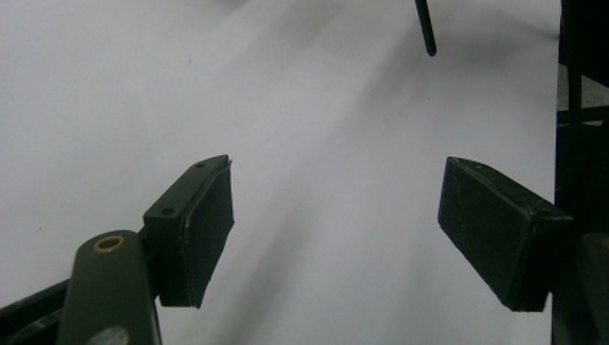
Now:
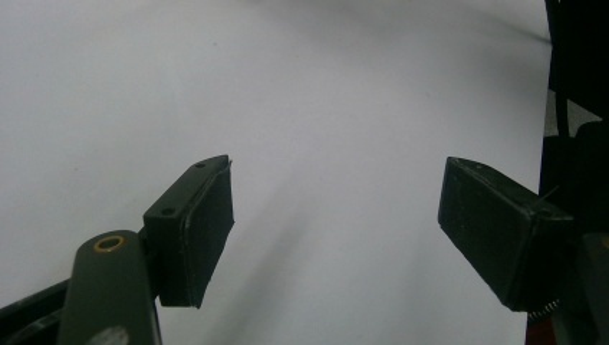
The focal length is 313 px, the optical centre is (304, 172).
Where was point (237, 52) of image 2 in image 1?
[217, 64]
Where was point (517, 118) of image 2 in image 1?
[530, 113]
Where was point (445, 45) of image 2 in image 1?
[447, 34]
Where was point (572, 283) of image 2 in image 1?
on the gripper
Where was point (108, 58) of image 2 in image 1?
[72, 85]
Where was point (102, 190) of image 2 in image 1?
[73, 246]
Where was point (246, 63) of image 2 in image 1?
[227, 77]
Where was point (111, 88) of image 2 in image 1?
[77, 121]
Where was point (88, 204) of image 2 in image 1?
[57, 265]
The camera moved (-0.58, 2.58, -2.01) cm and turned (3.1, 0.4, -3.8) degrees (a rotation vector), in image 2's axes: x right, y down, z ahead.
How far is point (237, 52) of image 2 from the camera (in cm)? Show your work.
Match in image 1: (217, 64)
Lens distortion: small
Without the rotation = (217, 64) rotated by (-3.1, -0.4, 3.8) degrees = (223, 77)
Disparity in y = 77 - 52 = 25 px
Pixels from centre = 77 - 172 = -95 px
Depth = (focal length * move down - pixels from centre * move ahead) / disparity = (313 * 2.58 - (-95) * (-2.01)) / 25 = (807.54 - 190.95) / 25 = 616.59 / 25 = 24.7 cm
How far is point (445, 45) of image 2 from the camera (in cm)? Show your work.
Match in image 1: (447, 34)
Lens distortion: small
Without the rotation = (447, 34) rotated by (-3.1, -0.4, 3.8) degrees = (449, 64)
Disparity in y = 64 - 45 = 19 px
Pixels from centre = 64 - 172 = -108 px
Depth = (focal length * move down - pixels from centre * move ahead) / disparity = (313 * 2.58 - (-108) * (-2.01)) / 19 = (807.54 - 217.08) / 19 = 590.46 / 19 = 31.1 cm
